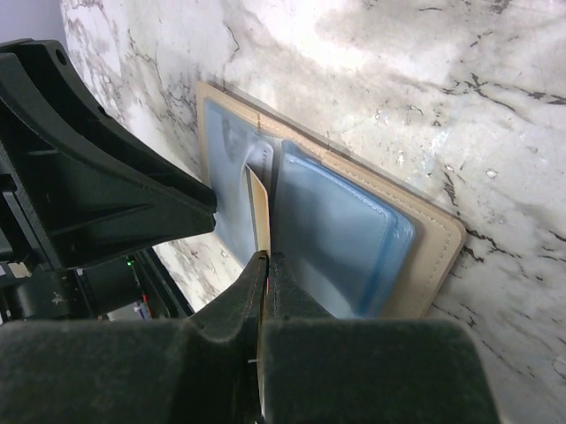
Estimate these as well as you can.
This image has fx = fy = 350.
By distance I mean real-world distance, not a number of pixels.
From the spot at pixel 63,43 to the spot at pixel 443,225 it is 58.2 centimeters.
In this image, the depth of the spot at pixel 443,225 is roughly 10.8 centimeters.
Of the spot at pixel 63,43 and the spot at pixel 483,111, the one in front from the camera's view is the spot at pixel 483,111.
